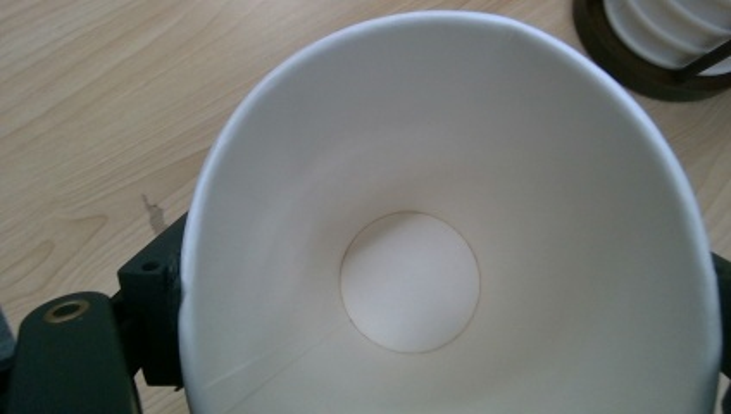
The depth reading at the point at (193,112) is 0.193 meters.
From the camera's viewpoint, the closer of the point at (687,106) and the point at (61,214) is the point at (61,214).
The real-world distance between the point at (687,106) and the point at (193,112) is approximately 0.269 meters.
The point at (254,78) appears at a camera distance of 0.199 meters.
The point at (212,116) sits 0.193 meters from the camera.
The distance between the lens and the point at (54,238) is 0.173 meters.
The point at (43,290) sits 0.166 meters from the camera.
